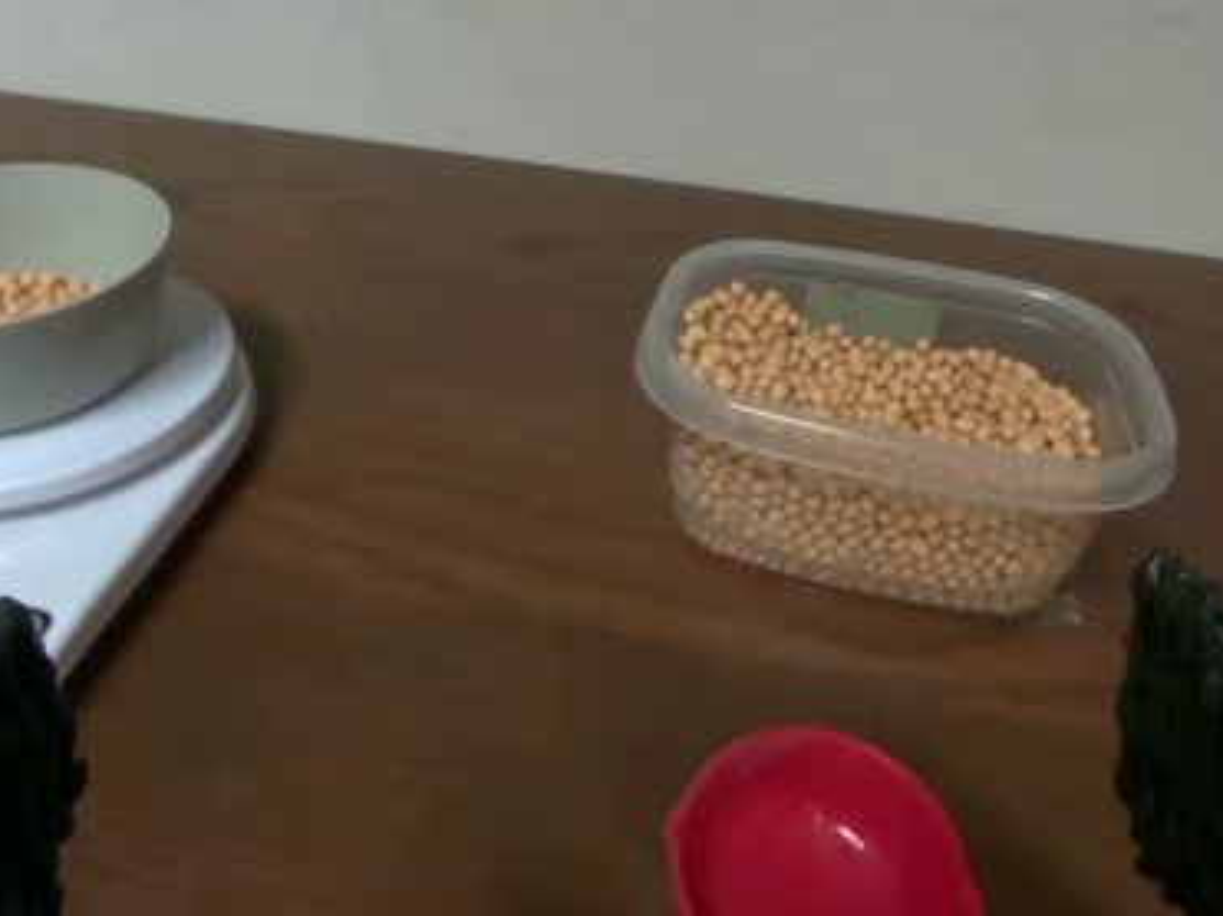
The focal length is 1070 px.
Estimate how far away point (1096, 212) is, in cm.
58.4
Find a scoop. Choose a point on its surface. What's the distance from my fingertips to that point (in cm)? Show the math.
Where the fingertips would meet: at (560, 711), depth ≈ 9.5 cm
Scoop: at (812, 831), depth ≈ 25.4 cm
Forward = object depth - fingertip depth = 25.4 - 9.5 = 15.9 cm
Right of the fingertips ≈ 6.0 cm
Down from the fingertips ≈ 8.8 cm
Total distance = √(forward² + right² + down²) = √(15.9² + 6.0² + 8.8²) = 19.1 cm
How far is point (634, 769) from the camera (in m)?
0.285
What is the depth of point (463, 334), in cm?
46.8
